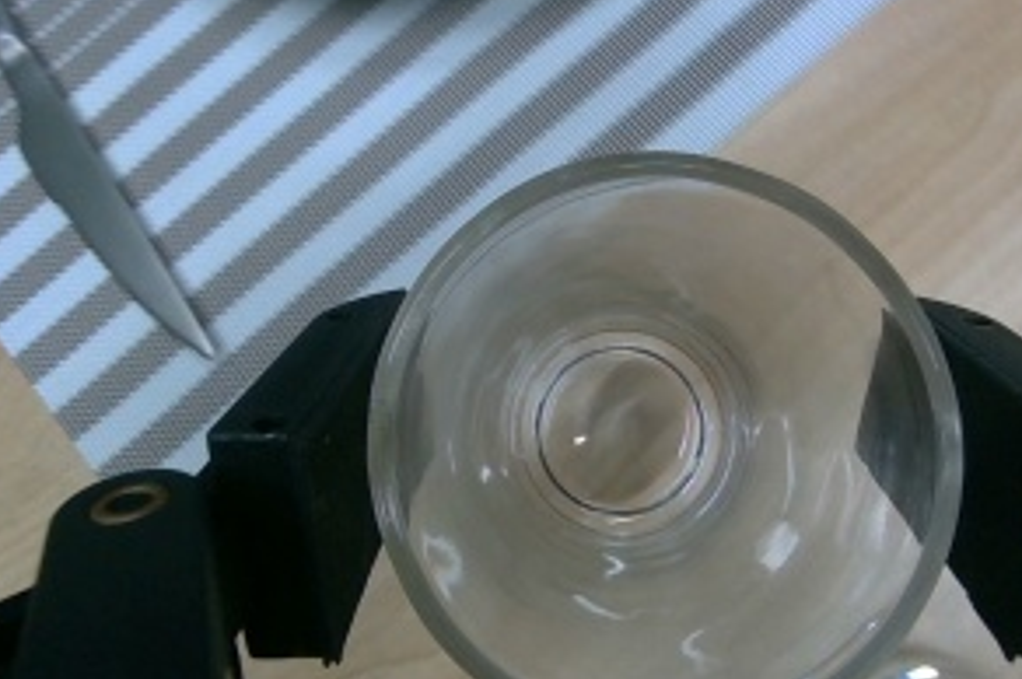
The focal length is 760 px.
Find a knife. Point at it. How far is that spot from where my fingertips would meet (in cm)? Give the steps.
Where the fingertips would meet: pixel (642, 373), depth ≈ 11.4 cm
Knife: pixel (61, 148), depth ≈ 23.5 cm
Forward = object depth - fingertip depth = 23.5 - 11.4 = 12.1 cm
Right of the fingertips ≈ -17.1 cm
Down from the fingertips ≈ -6.2 cm
Total distance = √(forward² + right² + down²) = √(12.1² + (-17.1)² + (-6.2)²) = 21.8 cm
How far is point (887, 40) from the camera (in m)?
0.219
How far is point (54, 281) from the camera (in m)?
0.232
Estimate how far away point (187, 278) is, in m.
0.228
